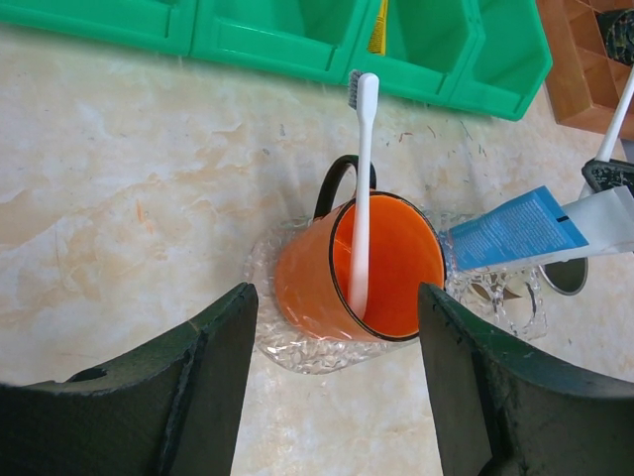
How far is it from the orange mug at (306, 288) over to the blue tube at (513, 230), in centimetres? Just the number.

13.0

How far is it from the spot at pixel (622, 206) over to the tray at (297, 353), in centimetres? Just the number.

22.4

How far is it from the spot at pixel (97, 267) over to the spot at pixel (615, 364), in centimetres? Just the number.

56.2

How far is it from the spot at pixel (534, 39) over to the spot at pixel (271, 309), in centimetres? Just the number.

40.4

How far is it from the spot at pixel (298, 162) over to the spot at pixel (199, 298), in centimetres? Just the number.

13.4

